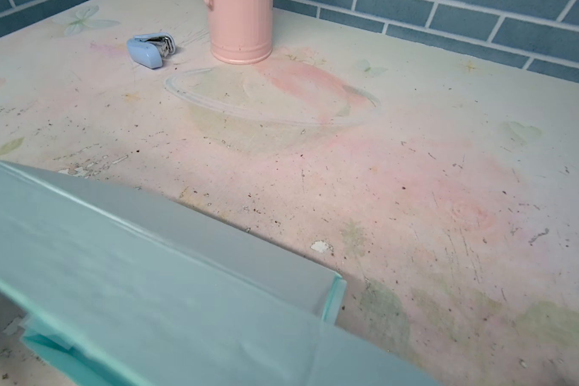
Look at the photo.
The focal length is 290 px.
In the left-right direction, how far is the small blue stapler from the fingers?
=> From here, 0.146 m left.
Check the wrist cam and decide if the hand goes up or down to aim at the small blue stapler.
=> Shift up, then it points at the small blue stapler.
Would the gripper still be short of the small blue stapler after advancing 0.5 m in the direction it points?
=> No
